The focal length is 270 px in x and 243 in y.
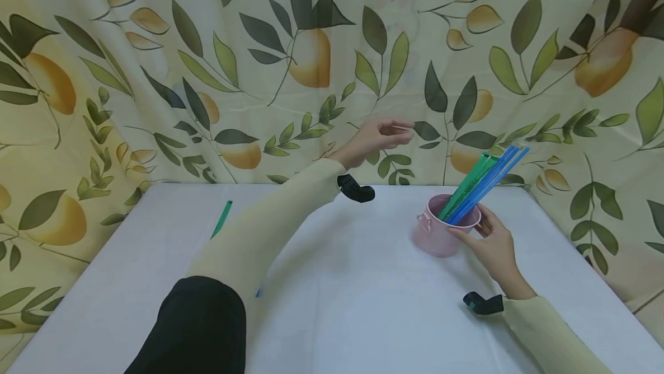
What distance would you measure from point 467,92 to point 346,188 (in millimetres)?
358

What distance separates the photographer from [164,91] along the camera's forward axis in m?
0.538

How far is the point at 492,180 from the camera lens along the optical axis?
1.674ft

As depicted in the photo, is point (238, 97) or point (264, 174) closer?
point (238, 97)

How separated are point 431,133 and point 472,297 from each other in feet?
1.200

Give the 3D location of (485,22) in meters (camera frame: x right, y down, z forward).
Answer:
(0.252, -0.301, 0.460)

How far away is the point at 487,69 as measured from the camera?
0.521 m

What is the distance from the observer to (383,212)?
65.3cm

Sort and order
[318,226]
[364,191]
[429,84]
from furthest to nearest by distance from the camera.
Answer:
[318,226] → [429,84] → [364,191]

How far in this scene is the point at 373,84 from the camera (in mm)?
524

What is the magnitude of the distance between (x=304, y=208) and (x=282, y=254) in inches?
9.02

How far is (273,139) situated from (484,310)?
532mm

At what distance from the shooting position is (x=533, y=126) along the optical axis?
24.11 inches

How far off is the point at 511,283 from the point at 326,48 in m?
0.522

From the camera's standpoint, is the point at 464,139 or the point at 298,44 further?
the point at 464,139

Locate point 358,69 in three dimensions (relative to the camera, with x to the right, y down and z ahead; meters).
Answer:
(0.049, -0.241, 0.501)

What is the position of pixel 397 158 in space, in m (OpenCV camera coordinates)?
(0.158, -0.076, 0.664)

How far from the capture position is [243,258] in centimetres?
31.1

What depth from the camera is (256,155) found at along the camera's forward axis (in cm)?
64.4

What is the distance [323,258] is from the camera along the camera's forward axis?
533 mm

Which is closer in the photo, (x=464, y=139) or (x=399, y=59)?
(x=399, y=59)

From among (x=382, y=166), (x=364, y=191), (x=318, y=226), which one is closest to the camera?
(x=364, y=191)

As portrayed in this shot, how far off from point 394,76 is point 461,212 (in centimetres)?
31.2
